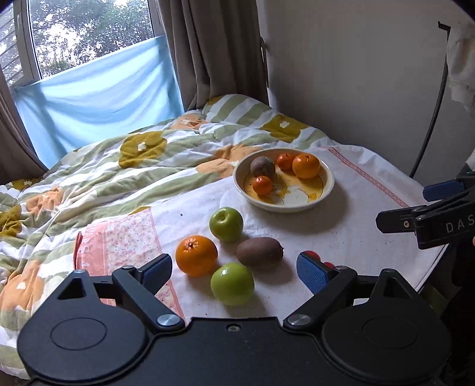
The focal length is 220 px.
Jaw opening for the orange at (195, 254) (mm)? 60 millimetres.
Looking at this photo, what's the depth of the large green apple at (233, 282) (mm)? 255 millimetres.
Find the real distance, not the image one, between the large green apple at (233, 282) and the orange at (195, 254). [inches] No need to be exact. 3 inches.
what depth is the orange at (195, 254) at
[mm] 291 millimetres.
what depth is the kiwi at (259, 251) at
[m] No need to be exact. 0.30 metres.
